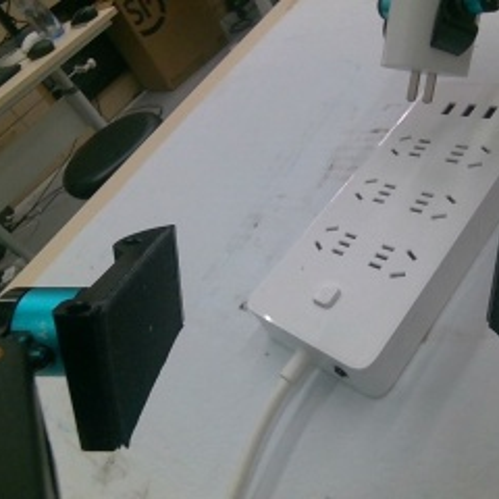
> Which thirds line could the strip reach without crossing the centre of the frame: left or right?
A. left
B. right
B.
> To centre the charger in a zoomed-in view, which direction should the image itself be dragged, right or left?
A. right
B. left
B.
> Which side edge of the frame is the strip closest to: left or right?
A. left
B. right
B.
